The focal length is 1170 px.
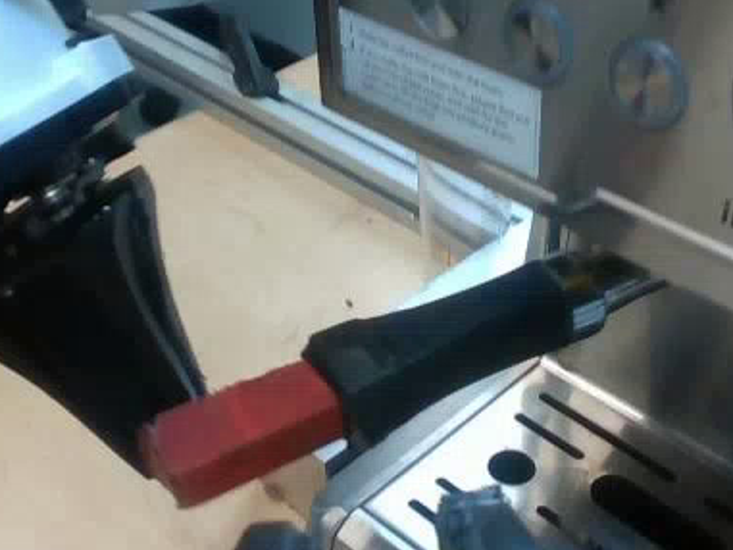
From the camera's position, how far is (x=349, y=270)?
65.5cm

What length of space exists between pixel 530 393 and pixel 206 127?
1.213ft

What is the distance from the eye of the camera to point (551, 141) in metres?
0.290

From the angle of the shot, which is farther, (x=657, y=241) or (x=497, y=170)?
(x=497, y=170)

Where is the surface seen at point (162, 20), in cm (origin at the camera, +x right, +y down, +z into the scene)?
(-14.8, -18.5, 86.3)

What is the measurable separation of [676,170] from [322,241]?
424 mm

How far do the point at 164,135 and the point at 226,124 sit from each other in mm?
41

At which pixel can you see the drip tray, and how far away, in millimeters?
[651, 518], 437 millimeters

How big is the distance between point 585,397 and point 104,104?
26.2 cm

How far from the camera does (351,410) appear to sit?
0.305m

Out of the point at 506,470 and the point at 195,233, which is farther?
the point at 195,233

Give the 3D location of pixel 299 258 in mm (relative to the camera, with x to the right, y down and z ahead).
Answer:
(-38, -9, 665)

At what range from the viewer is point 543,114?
11.30 inches

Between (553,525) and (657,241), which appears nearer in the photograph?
(657,241)

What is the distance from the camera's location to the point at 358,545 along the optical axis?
43.5cm

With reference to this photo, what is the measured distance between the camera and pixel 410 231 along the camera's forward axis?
0.681 meters

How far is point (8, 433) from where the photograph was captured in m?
0.566

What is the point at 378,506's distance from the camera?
0.446m
